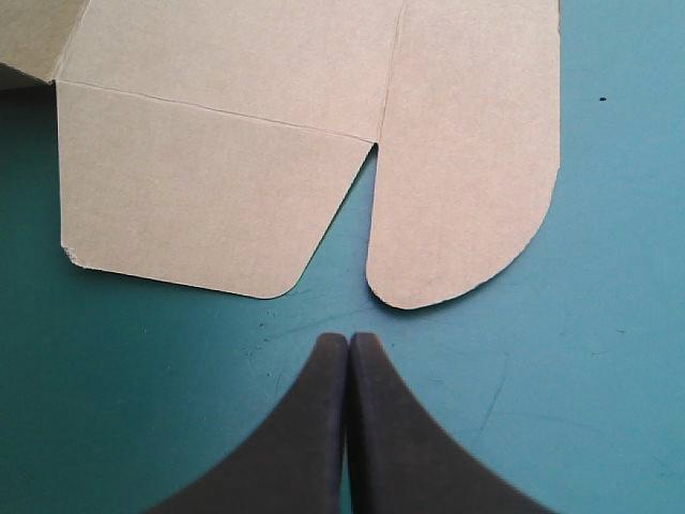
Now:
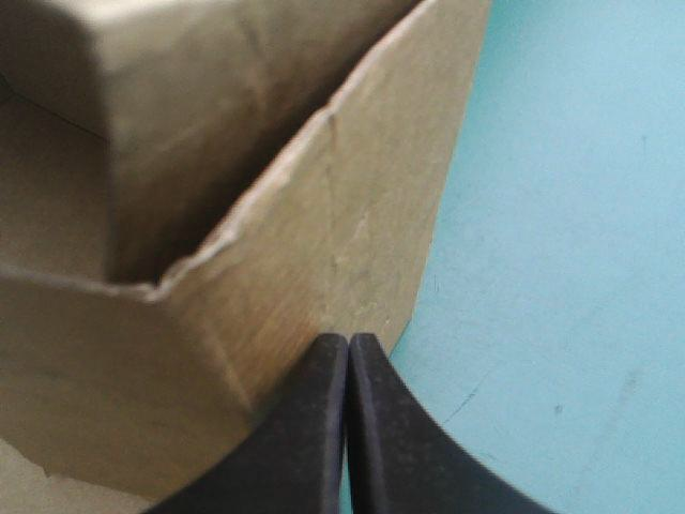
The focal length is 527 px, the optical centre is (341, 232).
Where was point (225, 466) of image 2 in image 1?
on the gripper
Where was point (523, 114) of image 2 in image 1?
out of view
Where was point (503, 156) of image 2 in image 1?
out of view
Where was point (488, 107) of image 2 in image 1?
out of view
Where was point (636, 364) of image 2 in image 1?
out of view
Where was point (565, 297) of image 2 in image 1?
out of view
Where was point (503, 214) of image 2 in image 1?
out of view
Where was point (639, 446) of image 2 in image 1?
[523, 20]
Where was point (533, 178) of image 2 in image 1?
out of view
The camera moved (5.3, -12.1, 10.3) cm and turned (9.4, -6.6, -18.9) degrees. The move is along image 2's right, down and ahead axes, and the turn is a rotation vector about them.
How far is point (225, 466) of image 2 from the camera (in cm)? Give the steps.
Match in image 1: it moves with the camera, so can't triangulate
Estimated depth ≈ 6.9 cm
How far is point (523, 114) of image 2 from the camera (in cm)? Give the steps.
Match in image 1: out of view, so can't triangulate
Estimated depth ≈ 32.7 cm
